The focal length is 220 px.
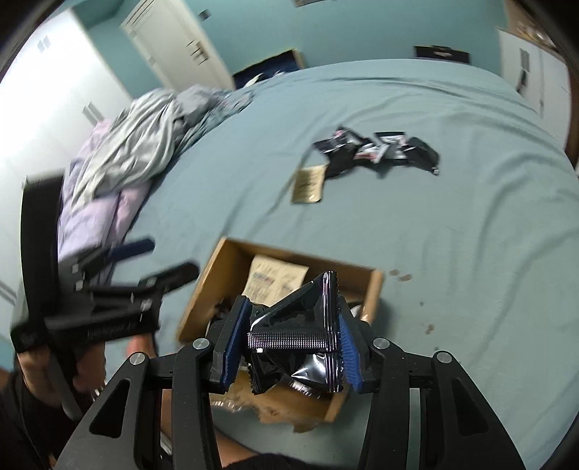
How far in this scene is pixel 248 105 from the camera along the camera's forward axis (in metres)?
0.712

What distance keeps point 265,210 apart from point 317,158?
138mm

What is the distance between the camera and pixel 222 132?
638 millimetres

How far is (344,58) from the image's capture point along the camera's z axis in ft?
4.026

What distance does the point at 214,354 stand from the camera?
0.070 metres

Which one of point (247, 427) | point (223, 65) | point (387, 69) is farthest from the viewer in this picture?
point (223, 65)

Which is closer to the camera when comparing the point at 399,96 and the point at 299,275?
the point at 299,275

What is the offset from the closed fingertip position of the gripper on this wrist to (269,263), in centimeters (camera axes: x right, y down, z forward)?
(-2.4, -1.6, 11.7)

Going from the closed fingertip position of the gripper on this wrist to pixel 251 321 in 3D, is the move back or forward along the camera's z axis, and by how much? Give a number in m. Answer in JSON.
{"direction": "back", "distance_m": 0.025}

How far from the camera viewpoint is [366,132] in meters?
0.380

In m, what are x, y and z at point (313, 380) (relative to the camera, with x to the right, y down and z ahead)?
(0.011, 0.061, 0.088)

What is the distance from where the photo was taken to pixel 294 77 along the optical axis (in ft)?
2.458

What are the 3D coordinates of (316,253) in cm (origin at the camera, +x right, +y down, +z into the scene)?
(3.4, 1.2, 28.8)

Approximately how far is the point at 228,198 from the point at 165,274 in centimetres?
29.3

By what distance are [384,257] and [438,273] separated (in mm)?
70

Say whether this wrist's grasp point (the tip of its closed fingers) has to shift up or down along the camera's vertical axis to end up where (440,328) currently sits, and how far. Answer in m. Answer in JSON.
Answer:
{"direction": "down", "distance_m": 0.052}

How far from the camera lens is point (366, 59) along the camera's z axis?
1.168 meters

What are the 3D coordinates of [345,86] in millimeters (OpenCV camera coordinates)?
(165, -476, 540)

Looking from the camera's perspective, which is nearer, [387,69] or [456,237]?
[456,237]

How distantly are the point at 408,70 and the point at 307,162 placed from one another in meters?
0.573

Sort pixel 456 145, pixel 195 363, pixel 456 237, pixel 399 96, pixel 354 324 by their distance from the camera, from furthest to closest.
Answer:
pixel 399 96 → pixel 456 145 → pixel 456 237 → pixel 354 324 → pixel 195 363

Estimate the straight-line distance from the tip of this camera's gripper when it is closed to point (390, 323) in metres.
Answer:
0.142

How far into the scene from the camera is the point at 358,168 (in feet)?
1.111

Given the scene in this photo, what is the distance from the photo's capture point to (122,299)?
114mm

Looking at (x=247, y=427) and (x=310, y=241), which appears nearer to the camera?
(x=247, y=427)

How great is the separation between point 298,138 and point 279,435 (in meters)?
0.514

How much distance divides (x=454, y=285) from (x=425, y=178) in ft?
0.550
